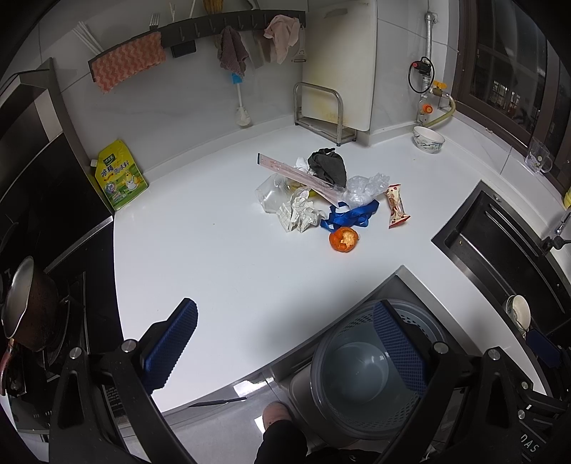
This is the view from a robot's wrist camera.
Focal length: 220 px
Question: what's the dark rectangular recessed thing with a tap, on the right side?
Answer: It's a kitchen sink.

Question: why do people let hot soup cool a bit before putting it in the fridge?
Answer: So it doesn't warm up the other food in the fridge.

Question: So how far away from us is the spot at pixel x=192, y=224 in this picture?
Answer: About 0.432 m from the camera.

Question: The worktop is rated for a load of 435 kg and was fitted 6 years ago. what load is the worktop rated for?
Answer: 435 kg

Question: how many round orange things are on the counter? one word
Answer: One

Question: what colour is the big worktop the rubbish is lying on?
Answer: White

